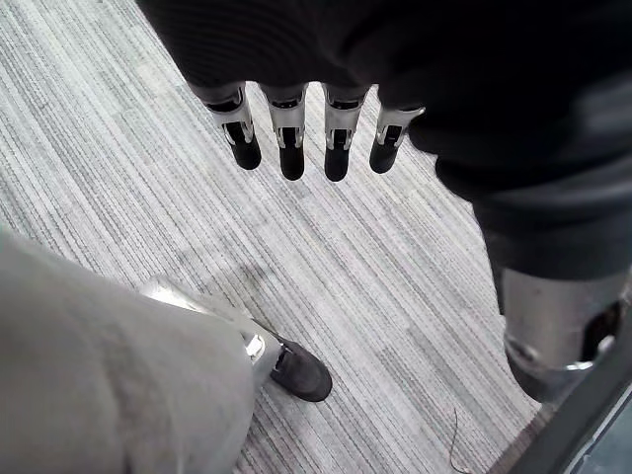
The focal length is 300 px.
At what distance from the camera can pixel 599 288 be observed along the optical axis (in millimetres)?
67

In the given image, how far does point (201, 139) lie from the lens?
0.596 meters

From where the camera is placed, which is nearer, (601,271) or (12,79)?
(601,271)

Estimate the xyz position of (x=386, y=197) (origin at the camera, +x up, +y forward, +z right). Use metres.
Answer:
(0.102, 0.628, 0.129)

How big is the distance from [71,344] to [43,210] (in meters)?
0.559

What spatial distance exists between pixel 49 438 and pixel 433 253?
1.962 ft

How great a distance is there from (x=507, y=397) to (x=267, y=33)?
67.0 centimetres

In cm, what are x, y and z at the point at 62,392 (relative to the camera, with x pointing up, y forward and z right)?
(-5.3, 10.8, -9.5)

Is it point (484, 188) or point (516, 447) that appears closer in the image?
point (484, 188)

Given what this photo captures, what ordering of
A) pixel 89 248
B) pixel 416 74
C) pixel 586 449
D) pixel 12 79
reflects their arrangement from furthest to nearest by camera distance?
1. pixel 12 79
2. pixel 89 248
3. pixel 586 449
4. pixel 416 74

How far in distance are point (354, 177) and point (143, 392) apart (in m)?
0.548

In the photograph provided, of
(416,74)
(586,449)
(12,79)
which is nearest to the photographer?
(416,74)

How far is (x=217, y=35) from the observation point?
0.076 m

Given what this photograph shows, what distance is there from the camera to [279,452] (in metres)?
0.467

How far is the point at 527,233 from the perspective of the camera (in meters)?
0.067

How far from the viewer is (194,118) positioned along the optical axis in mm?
607

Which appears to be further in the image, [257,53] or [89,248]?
[89,248]

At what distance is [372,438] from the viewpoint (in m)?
0.492

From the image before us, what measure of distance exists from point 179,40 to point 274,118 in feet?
0.232

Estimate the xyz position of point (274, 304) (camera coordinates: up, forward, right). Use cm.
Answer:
(-10.4, 52.9, -9.0)

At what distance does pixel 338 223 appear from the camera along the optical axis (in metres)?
0.592

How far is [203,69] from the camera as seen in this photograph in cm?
8.9

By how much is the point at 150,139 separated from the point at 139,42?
0.245m
